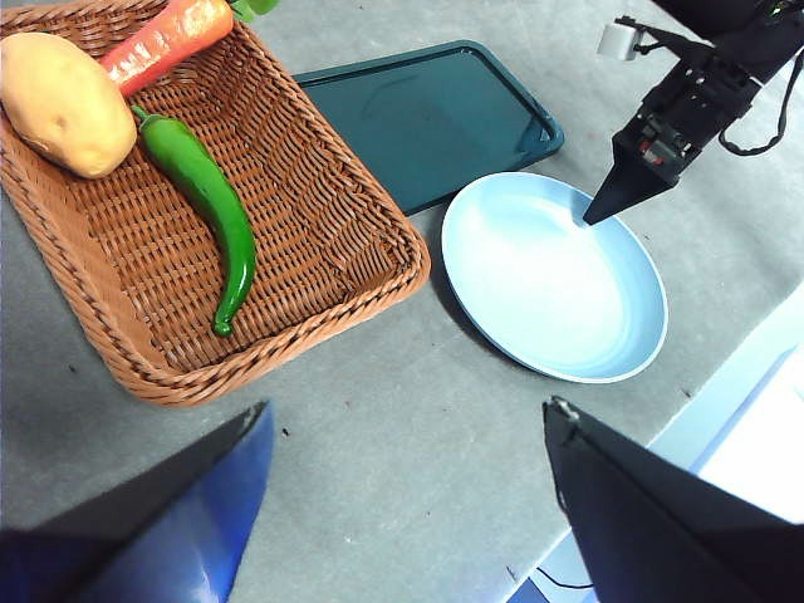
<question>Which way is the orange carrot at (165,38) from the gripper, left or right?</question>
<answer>left</answer>
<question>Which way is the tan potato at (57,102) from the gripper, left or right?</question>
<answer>left</answer>
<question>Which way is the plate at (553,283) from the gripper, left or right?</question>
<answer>right</answer>
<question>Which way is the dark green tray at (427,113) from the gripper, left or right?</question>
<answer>right</answer>
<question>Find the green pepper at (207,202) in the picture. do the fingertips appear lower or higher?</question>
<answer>lower</answer>
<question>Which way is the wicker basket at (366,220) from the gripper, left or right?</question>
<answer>left</answer>
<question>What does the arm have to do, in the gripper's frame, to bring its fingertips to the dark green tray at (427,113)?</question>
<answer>1.5 cm to the right, 5.0 cm up, 44.5 cm forward</answer>
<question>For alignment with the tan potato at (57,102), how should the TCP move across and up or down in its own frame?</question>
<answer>20.4 cm to the left, 6.4 cm up</answer>
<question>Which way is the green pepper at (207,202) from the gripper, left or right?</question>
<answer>left</answer>
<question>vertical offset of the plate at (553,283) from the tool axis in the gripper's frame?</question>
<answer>7.9 cm down</answer>
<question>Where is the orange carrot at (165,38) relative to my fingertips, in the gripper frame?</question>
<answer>16.8 cm to the left, 10.4 cm up, 31.4 cm forward</answer>
